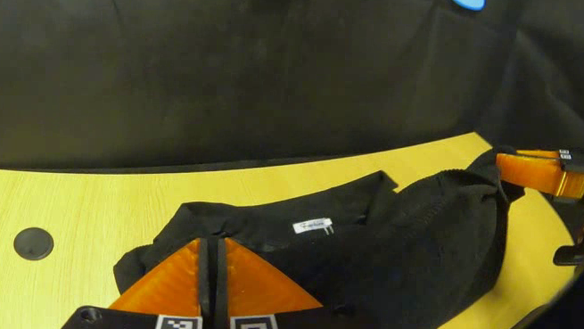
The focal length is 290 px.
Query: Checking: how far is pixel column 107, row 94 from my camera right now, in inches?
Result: 10.8 inches
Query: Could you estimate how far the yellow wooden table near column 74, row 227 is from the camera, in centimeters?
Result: 24.6 centimeters
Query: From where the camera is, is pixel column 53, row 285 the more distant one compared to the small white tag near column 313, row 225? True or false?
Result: False
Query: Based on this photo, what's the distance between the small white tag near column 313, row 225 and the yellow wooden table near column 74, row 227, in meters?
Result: 0.278 meters
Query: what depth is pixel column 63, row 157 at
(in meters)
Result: 0.297 meters
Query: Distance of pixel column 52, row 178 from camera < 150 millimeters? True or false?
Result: False
